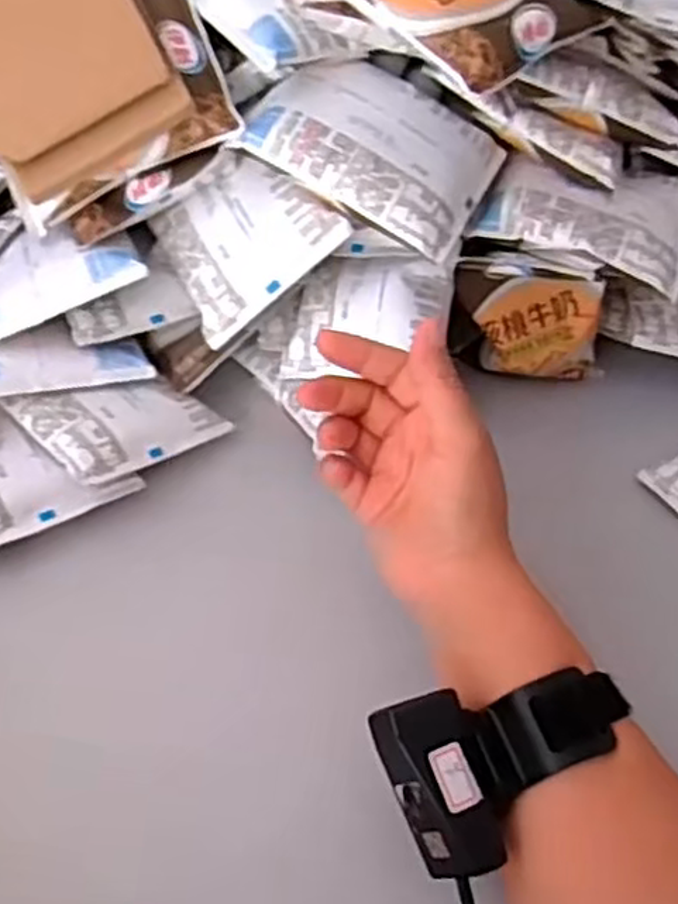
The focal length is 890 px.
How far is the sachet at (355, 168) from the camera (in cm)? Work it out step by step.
Opposite edges: (274, 85), (479, 205)
True size ≈ 12.8 cm
Size in the image = √((479 - 274)² + (205 - 85)²) = 238 px
Distance from the camera = focal length · true size / size in the image = 890 · 12.8 / 238 = 47.9 cm
